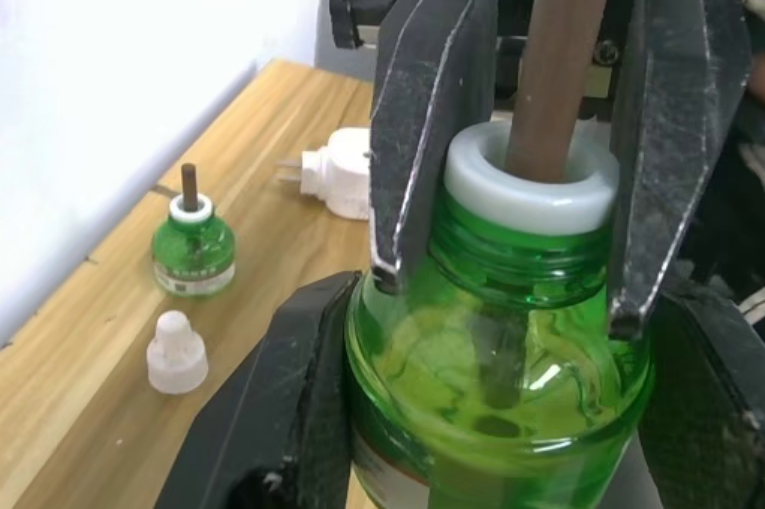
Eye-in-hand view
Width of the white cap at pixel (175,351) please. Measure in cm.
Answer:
I'd estimate 2.4 cm.
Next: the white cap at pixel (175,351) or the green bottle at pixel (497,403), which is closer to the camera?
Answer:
The closer one is the green bottle.
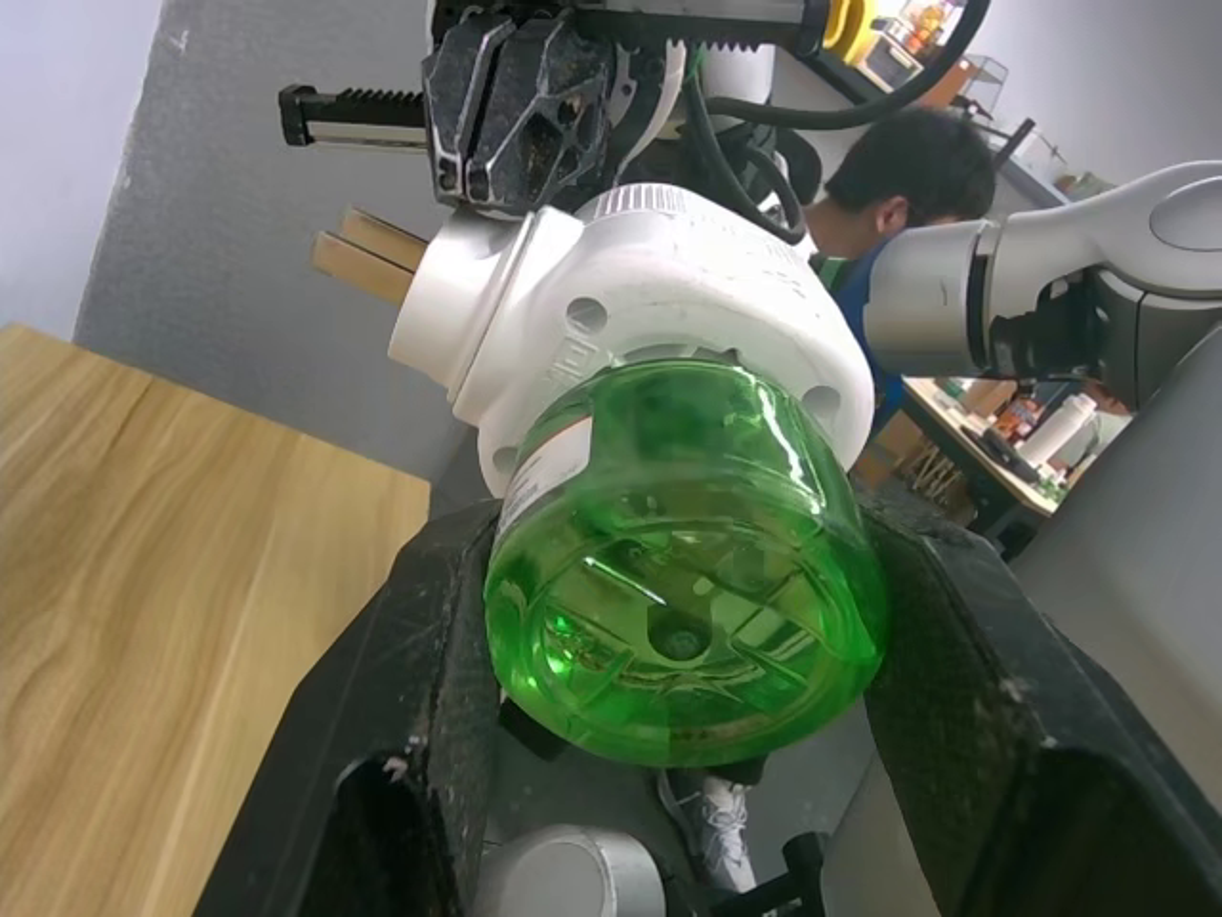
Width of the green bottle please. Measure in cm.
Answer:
I'd estimate 3.9 cm.
